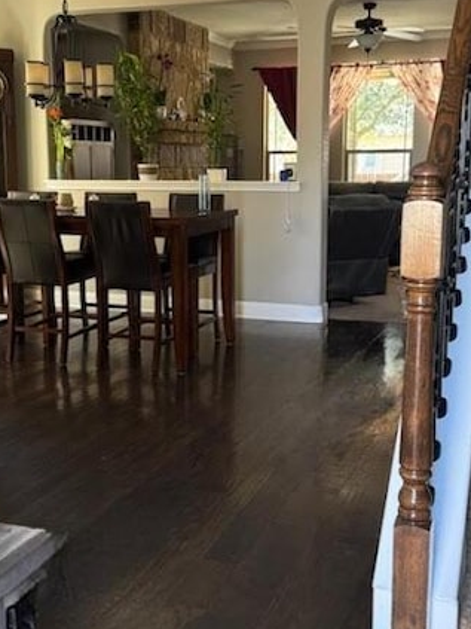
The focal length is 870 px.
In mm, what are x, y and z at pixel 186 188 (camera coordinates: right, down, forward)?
(-365, -932, 6427)

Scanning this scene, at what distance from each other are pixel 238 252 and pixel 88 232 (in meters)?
1.55

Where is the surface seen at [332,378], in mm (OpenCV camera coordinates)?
(507, 337, 4647)

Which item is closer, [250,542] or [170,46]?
[250,542]

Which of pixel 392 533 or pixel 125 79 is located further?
pixel 125 79

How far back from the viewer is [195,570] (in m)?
2.51

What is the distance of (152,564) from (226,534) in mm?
302

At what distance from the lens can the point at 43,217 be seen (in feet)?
16.0

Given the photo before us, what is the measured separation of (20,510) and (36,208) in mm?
2372

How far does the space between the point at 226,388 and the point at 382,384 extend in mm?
806

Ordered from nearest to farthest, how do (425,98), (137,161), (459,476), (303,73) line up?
(459,476) → (303,73) → (137,161) → (425,98)

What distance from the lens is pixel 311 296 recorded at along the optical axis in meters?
6.18

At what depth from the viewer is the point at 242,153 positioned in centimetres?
1184

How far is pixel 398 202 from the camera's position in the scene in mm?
7670

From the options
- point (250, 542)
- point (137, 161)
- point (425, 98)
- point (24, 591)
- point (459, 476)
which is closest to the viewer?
point (24, 591)

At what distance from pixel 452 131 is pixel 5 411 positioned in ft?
9.10

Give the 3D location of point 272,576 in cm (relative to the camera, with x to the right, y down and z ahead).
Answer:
(10, 74, 248)

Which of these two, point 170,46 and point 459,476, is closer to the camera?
point 459,476

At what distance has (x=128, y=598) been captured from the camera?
7.66 ft

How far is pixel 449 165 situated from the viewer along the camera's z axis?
175 cm

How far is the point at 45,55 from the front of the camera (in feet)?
21.2

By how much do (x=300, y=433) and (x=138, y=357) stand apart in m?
1.65

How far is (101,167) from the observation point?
27.4 feet
